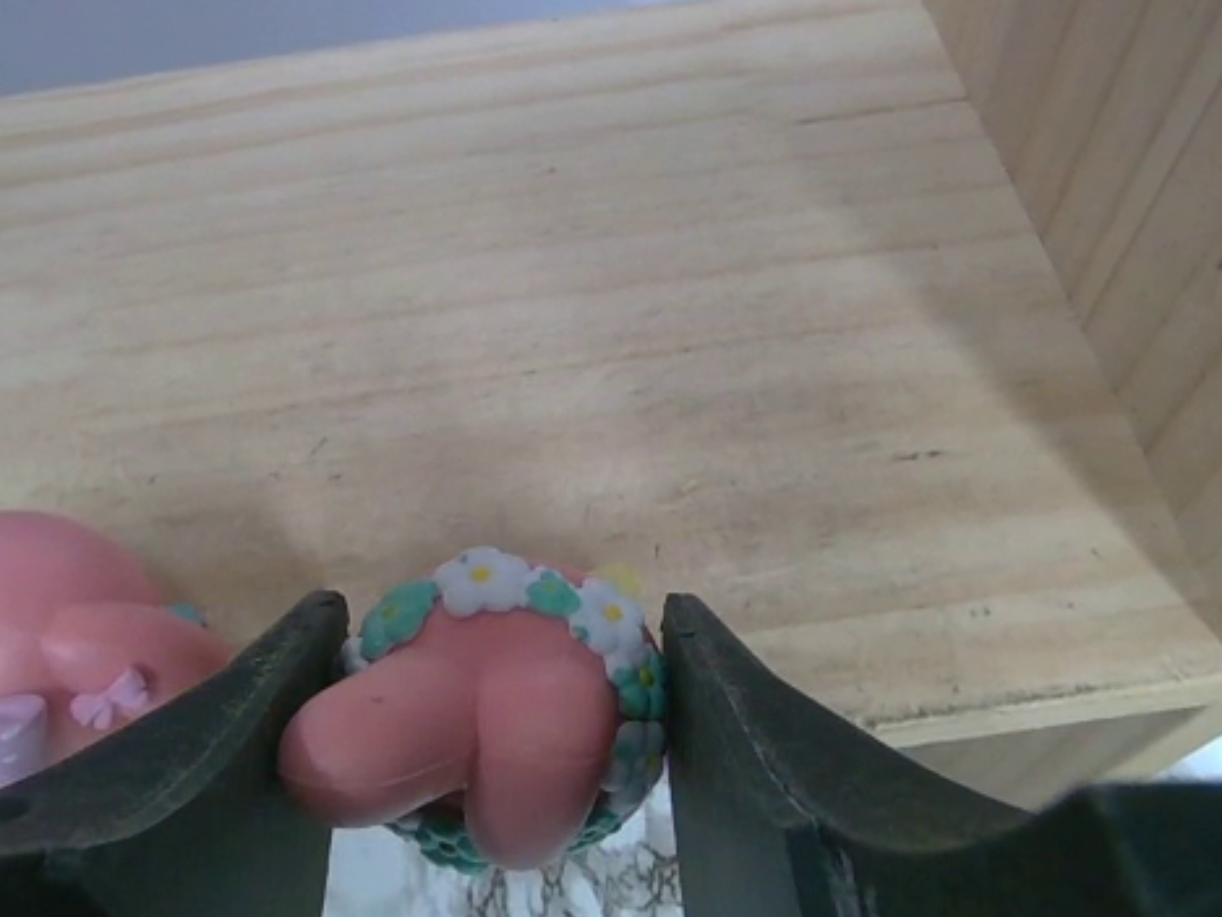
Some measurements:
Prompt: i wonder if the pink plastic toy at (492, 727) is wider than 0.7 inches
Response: Yes

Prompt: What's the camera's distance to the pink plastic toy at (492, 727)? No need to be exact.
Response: 4 inches

